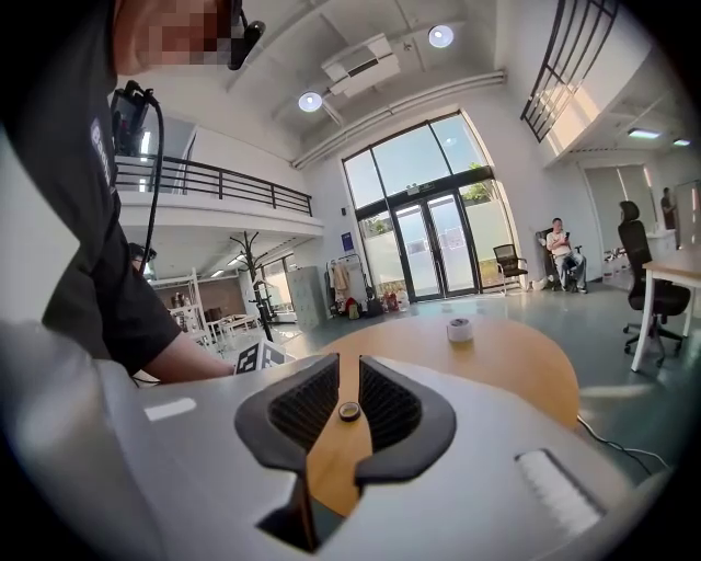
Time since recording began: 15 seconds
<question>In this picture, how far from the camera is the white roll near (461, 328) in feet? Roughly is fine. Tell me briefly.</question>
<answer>Roughly 2 ft.</answer>
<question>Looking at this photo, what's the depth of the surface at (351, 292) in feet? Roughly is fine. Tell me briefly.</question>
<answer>14 ft from the camera.</answer>
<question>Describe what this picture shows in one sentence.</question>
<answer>A fisheye view shows a gripper with black jaws over a round wooden table in a bright, high-ceilinged room, with a person in dark clothing close by on the left and a seated person in the background.</answer>
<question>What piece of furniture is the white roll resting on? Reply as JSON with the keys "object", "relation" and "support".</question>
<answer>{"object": "white roll", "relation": "on", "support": "wooden table"}</answer>
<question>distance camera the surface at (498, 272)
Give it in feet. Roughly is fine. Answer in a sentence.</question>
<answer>I'd estimate 9 ft.</answer>
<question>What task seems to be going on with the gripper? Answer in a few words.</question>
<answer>Picking up a small dark ring</answer>
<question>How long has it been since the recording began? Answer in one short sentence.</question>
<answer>It has been 15 seconds since the recording began.</answer>
